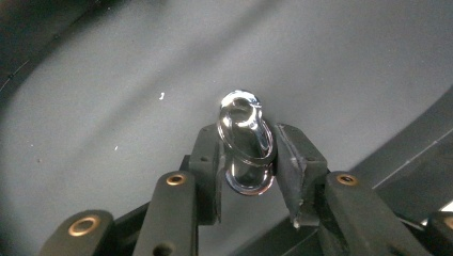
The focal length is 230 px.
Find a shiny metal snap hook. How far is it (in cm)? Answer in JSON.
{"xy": [244, 130], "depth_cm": 9.1}
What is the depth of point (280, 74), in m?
0.109
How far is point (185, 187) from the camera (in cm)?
6.7
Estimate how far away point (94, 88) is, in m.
0.107
